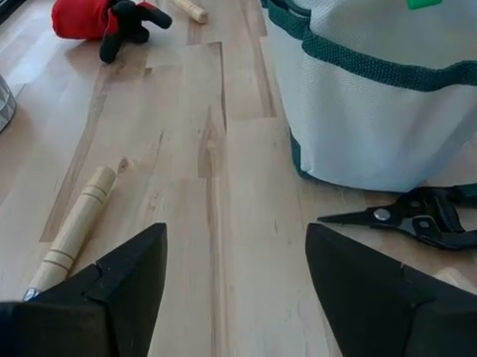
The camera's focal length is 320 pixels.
Input: Should a helper move the wooden handle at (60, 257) left or right, as seen here, to put it in line with the gripper?
Output: Right
Input: With a forward move of 20 cm, do the fingertips end up beyond where they'd be level with the wooden handle?
Output: Yep
Input: Should the gripper be moved down or up in the picture so that it moves toward the wooden handle?
Output: Down
